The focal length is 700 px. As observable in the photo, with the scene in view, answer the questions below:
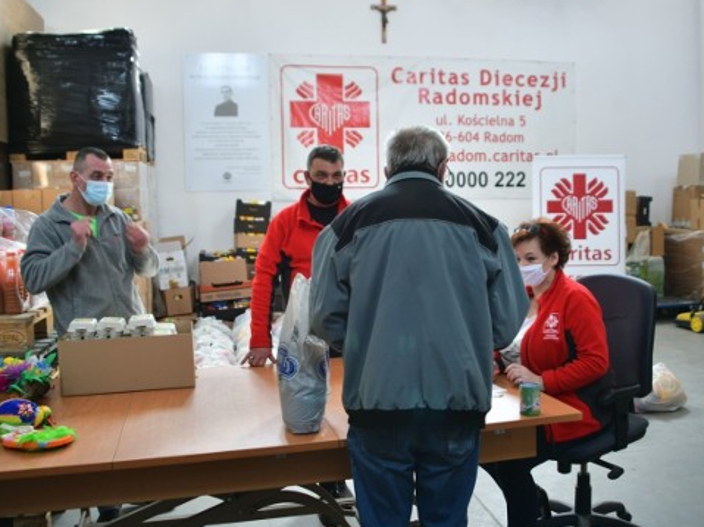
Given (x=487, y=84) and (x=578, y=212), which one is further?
(x=487, y=84)

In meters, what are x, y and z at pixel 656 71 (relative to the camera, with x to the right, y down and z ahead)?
(3.52, -2.22, 7.98)

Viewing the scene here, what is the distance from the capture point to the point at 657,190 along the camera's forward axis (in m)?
8.16

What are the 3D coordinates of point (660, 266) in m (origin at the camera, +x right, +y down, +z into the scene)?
(3.42, 0.03, 7.63)

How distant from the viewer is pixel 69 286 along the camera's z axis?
283 centimetres

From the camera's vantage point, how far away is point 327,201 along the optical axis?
2993 mm

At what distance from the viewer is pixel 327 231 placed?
1783 mm

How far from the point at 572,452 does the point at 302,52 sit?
5.57 m

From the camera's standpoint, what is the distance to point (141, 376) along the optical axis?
2.32m

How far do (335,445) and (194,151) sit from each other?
5.57m

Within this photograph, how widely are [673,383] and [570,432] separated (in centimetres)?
246

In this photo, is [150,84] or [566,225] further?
[150,84]

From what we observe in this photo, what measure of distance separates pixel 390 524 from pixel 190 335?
95 centimetres

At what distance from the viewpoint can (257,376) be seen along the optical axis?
2563 millimetres

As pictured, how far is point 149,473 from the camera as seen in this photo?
1.82 m

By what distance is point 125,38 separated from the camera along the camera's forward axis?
16.3 feet

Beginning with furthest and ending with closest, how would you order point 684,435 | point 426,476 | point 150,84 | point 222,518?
point 150,84 > point 684,435 > point 222,518 > point 426,476

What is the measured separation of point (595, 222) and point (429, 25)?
329cm

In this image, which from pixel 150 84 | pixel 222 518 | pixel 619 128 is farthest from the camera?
pixel 619 128

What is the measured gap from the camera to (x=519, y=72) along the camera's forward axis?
24.6 feet

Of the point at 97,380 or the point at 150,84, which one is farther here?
the point at 150,84

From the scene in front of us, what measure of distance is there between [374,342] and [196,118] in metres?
5.73

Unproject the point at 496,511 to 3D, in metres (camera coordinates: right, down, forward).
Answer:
(0.66, 1.14, 3.16)
